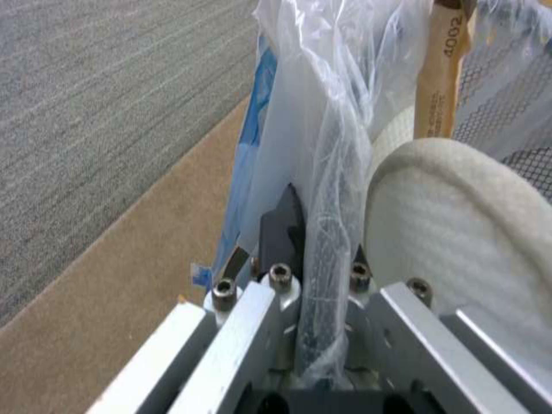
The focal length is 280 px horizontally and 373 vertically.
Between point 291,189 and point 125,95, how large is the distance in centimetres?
71.7

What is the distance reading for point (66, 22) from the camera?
737 mm

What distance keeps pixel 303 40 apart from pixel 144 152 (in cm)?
61.9

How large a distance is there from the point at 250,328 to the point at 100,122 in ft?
2.33

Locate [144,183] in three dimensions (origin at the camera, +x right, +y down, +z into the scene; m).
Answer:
(-0.289, -0.044, 0.611)

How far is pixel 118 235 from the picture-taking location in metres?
0.54

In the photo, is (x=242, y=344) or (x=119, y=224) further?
(x=119, y=224)

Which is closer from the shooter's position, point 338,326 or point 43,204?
point 338,326

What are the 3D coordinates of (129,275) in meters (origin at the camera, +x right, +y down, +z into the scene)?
(-0.271, 0.090, 0.513)

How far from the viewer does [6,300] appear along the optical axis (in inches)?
17.18

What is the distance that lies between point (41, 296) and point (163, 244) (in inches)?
7.85

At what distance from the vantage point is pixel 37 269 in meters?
0.47

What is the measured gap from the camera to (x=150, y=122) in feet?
2.27

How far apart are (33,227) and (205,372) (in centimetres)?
59.8

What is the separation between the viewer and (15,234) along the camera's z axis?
47.9 centimetres

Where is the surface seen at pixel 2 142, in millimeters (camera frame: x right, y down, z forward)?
(-536, -99, 541)

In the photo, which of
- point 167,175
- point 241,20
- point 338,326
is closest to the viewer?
point 338,326

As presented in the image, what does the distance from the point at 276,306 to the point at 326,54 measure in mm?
77

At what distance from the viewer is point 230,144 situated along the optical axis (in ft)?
2.45

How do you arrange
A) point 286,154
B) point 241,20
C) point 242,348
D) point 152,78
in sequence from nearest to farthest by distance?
point 242,348
point 286,154
point 152,78
point 241,20

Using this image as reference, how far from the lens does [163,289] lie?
0.53m

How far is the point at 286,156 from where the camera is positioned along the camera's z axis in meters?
0.14
